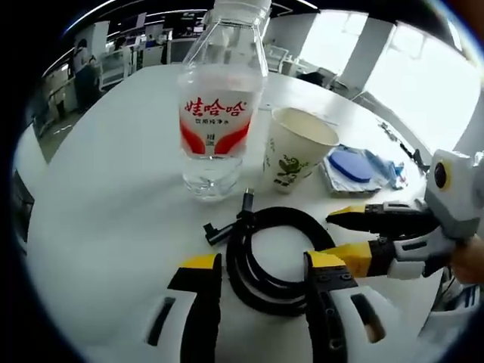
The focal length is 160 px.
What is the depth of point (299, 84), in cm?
68.3
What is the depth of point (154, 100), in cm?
26.9
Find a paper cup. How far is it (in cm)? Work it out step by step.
Location: (296, 157)
Endpoints: (269, 126), (314, 167)
Apparent size = √((314 − 269)² + (167 − 126)²) = 61 px
Actual size ≈ 5.8 cm
Distance = focal length × actual size ÷ apparent size = 160 × 5.8 ÷ 61 = 15.2 cm
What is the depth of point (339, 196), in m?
0.213
